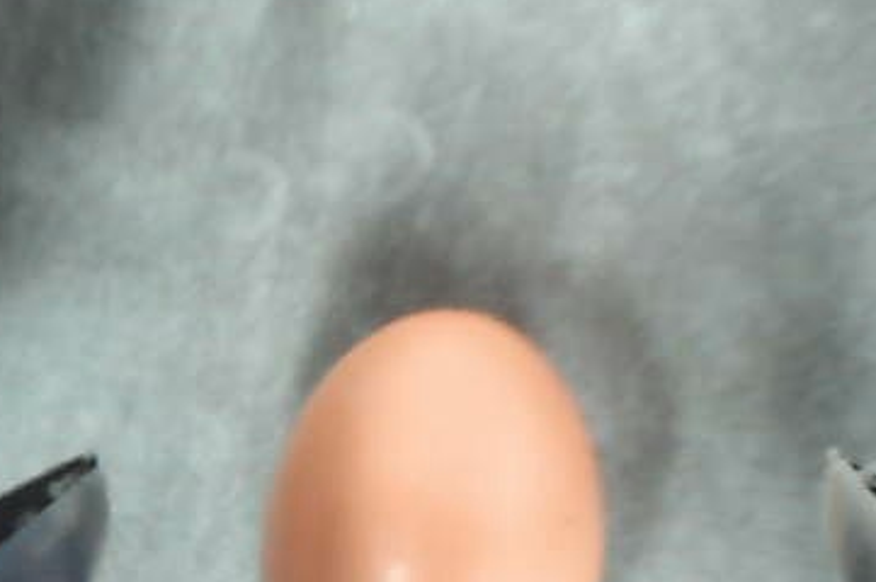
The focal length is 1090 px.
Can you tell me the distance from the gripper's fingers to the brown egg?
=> Roughly 10 mm
